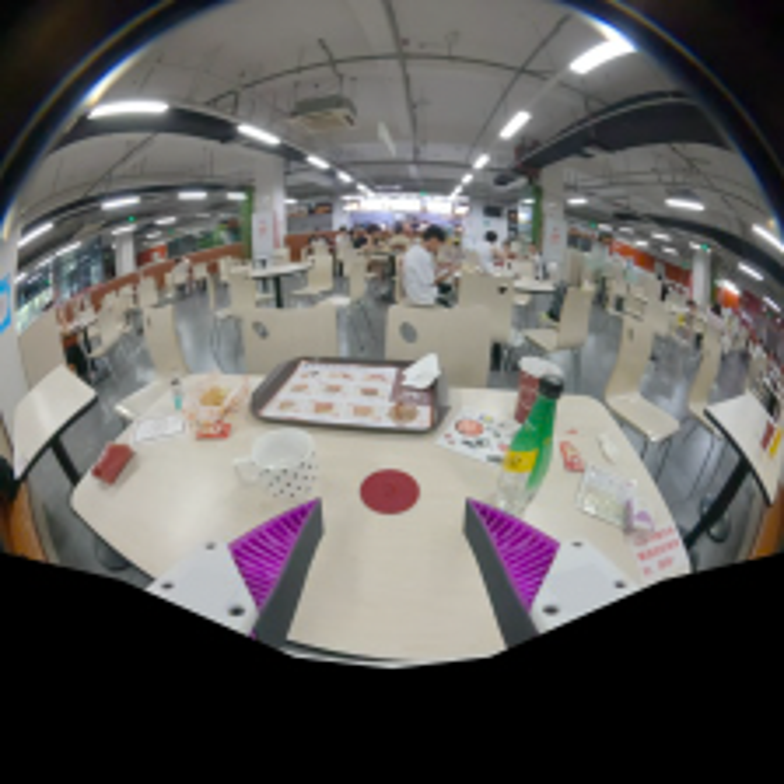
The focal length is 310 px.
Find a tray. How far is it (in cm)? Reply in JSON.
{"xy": [344, 393], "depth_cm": 67.0}
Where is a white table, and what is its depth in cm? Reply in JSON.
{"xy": [351, 561], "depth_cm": 33.2}
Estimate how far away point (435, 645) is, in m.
0.232
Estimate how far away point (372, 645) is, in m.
0.233
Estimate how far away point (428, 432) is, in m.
0.554
